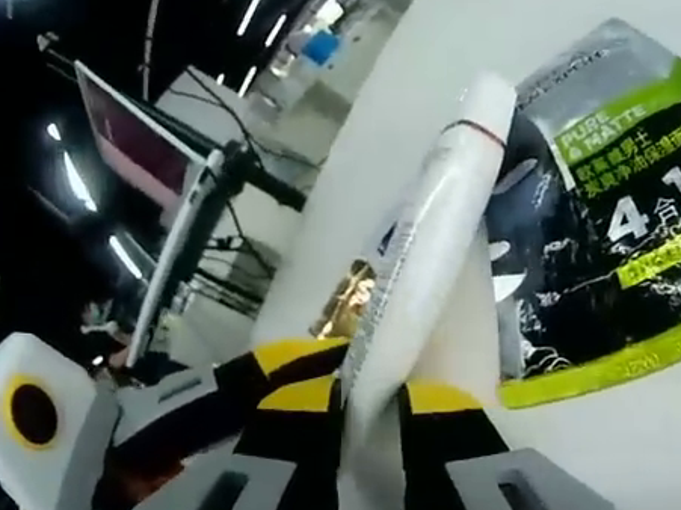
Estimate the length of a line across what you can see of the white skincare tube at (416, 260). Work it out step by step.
Real size ≈ 2.7 cm
Endpoints: (388, 249), (456, 277)
Apparent size = sqrt((456 - 388)^2 + (277 - 249)^2) = 74 px
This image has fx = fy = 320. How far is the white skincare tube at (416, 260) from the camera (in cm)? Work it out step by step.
Depth = focal length * real size / apparent size = 320 * 2.7 / 74 = 11.7 cm
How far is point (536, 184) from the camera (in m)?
0.115
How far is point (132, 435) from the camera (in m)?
0.090
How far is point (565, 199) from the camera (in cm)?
10.1
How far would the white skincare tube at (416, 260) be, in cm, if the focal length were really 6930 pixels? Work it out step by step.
Depth = focal length * real size / apparent size = 6930 * 2.7 / 74 = 252.9 cm
